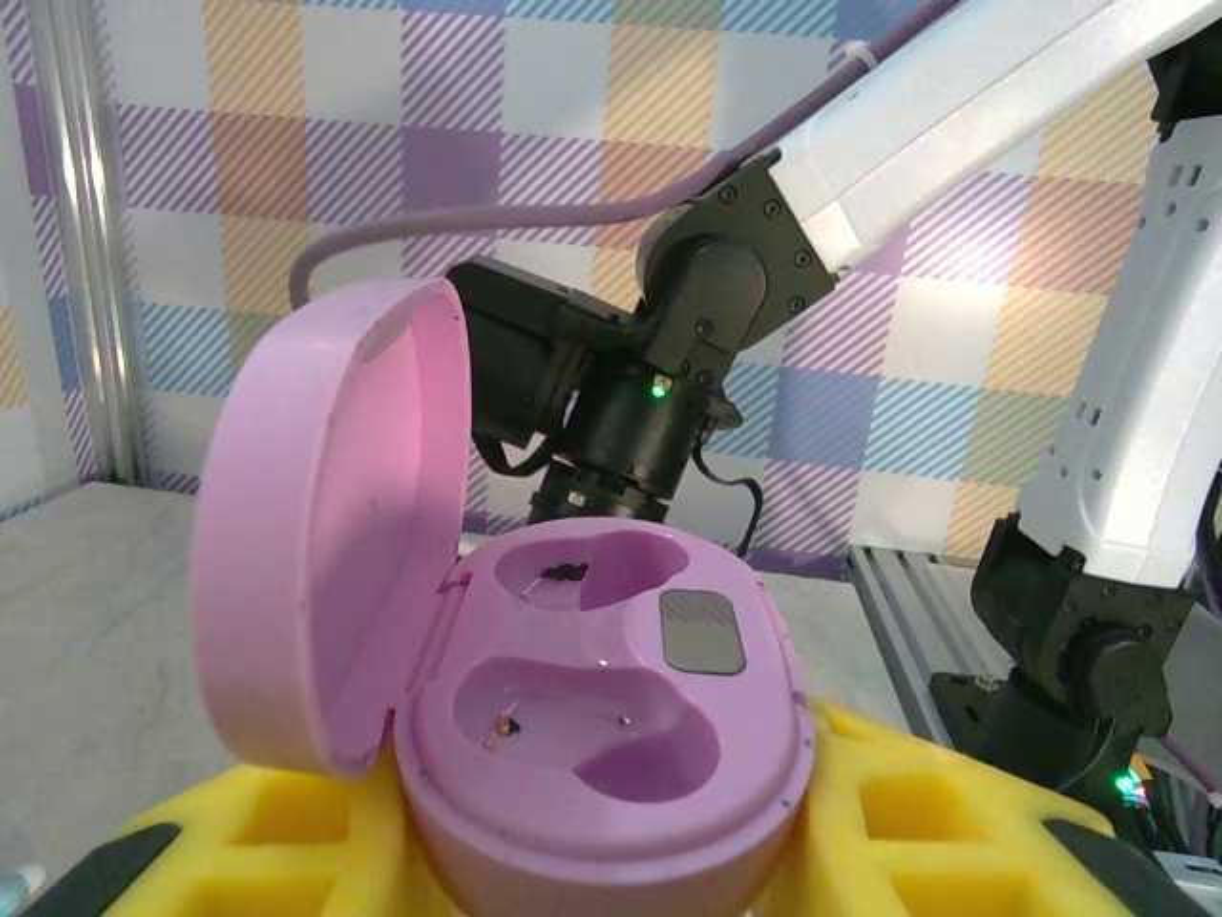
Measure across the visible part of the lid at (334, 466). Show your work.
Real span ~ 4.1 cm
Opposite edges: (303, 768), (353, 285)
Apparent span = sqrt((353 - 303)**2 + (768 - 285)**2) = 486 px
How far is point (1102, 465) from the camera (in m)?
0.329
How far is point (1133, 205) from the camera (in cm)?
59.9
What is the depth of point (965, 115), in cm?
27.0
